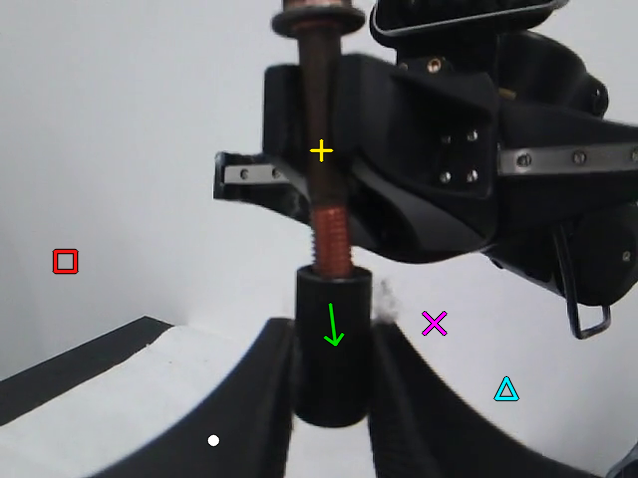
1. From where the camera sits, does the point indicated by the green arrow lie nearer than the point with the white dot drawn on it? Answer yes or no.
No.
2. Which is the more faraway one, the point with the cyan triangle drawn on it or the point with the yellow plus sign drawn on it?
point with the cyan triangle drawn on it
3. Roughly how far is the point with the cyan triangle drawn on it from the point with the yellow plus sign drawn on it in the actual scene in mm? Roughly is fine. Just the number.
667
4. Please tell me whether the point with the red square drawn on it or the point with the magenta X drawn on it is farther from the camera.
point with the red square drawn on it
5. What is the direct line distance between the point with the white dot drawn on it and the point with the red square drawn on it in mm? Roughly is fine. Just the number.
918
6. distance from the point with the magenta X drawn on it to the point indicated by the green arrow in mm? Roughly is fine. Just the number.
608
